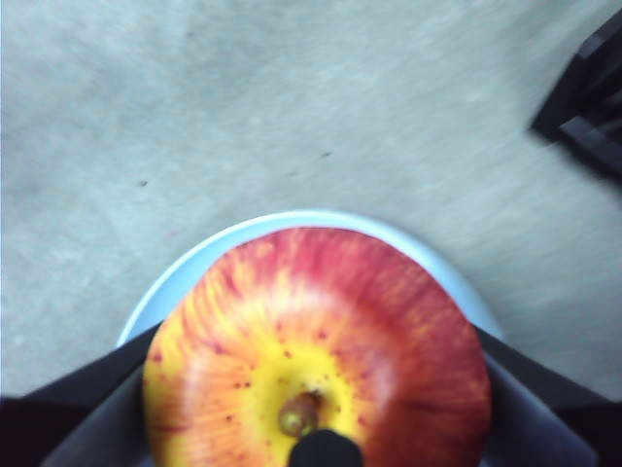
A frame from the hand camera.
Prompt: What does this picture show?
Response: A close-up from above of a red and yellow apple in front of a light blue rounded object, on a grey surface.

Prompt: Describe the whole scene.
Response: A shiny red and yellow apple with a brown stem fills the lower middle of the view, with dark gripper parts around the bottom edge. Behind it is the curved rim of a light blue object resting on a mottled grey surface. A blurry black object sits at the upper right.

Prompt: Range to the surface at (x=497, y=145) in cm? No need to be exact. Number only.
Response: 27

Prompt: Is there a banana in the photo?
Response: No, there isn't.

